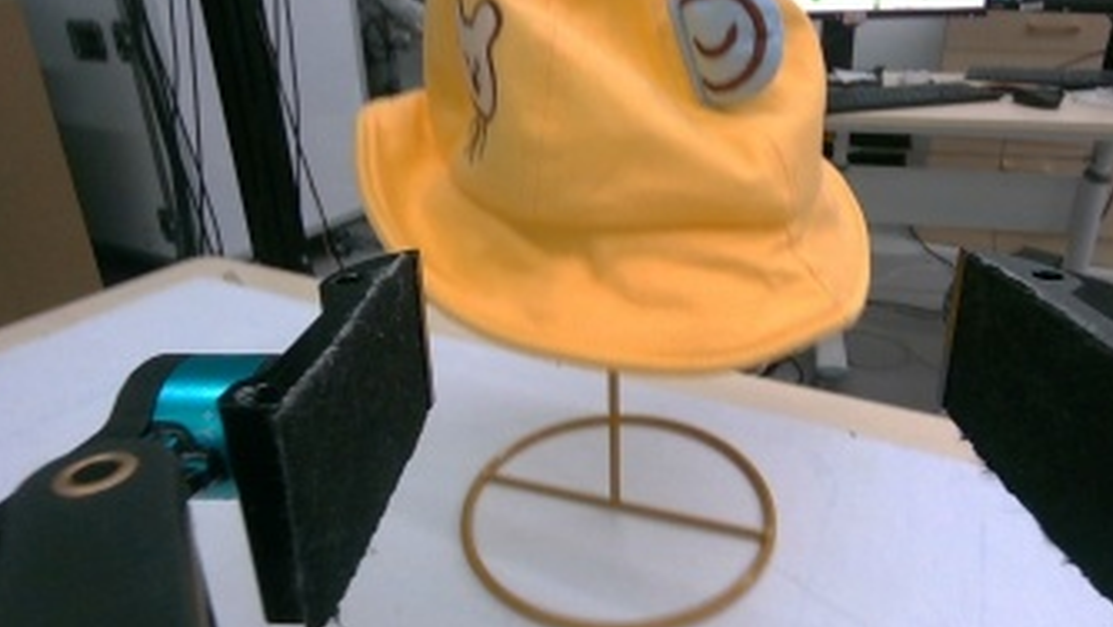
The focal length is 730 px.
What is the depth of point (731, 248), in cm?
22.8
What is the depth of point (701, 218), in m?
0.226
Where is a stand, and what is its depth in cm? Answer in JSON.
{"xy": [618, 525], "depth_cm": 36.3}
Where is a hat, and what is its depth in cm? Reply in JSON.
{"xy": [611, 145], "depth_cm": 21.8}
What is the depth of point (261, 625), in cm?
30.9
